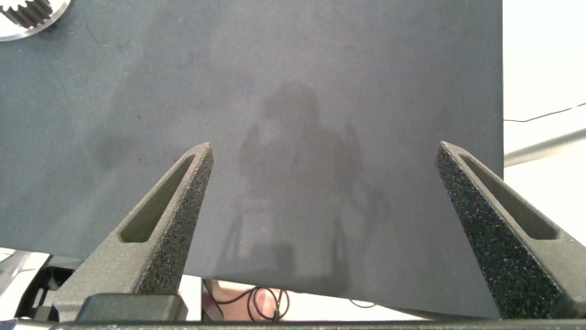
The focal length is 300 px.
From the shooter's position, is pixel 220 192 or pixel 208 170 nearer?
pixel 208 170

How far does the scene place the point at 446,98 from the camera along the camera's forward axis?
351 millimetres

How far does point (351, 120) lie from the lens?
13.06 inches

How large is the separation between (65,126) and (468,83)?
0.448 metres

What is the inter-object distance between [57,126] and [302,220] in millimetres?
262

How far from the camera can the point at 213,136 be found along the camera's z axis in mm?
309

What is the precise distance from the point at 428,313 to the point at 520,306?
0.268 m

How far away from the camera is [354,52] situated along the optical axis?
34.9 cm

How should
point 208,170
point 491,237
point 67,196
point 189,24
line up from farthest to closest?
point 189,24 > point 67,196 > point 208,170 > point 491,237

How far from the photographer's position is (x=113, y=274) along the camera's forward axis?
6.8 cm

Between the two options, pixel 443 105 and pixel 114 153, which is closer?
pixel 114 153

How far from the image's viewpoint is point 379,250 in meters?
0.307

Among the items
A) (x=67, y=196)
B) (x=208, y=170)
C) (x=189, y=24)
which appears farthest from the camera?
(x=189, y=24)

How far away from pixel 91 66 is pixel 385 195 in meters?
0.340

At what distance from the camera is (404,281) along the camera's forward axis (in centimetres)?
30.4

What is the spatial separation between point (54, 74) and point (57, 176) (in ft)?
0.352

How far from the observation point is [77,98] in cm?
30.1

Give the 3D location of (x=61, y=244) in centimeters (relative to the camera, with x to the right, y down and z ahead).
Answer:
(-21.8, 7.3, 27.3)

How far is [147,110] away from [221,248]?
0.161 metres

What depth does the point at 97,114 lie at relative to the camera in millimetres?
300

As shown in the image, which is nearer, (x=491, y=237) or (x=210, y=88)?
(x=491, y=237)

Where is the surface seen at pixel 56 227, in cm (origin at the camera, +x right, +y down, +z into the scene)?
(-22.5, 5.8, 27.5)

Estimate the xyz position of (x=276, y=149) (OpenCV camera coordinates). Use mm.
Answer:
(-21, -16, 315)
